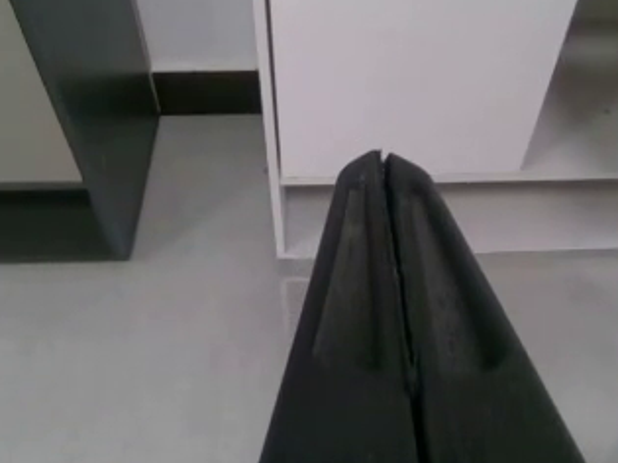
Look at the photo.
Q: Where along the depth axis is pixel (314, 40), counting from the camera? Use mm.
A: It's about 521 mm away.
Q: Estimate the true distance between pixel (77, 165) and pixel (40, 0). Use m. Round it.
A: Just about 0.16 m.
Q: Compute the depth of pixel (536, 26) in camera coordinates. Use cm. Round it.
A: 51 cm or so.
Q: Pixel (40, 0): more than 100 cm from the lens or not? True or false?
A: False.
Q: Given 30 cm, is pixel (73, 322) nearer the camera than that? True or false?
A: False.
